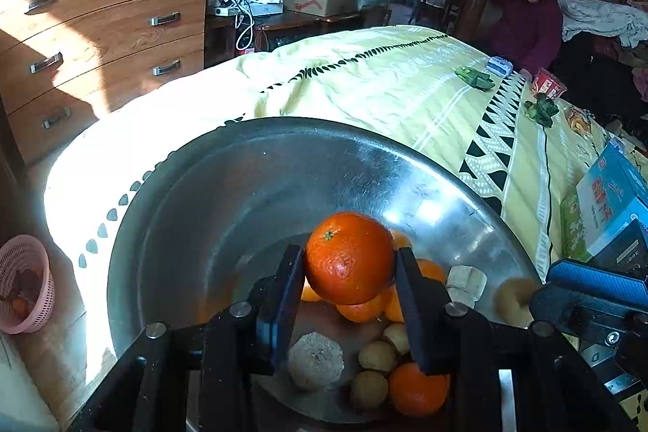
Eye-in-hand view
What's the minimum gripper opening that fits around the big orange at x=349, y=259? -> Looks like 3.4 centimetres.
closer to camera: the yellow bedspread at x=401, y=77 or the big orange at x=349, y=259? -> The big orange is in front.
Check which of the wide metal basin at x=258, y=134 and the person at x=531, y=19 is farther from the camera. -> That's the person.
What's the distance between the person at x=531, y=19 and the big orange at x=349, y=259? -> Best guess: 164.4 centimetres.
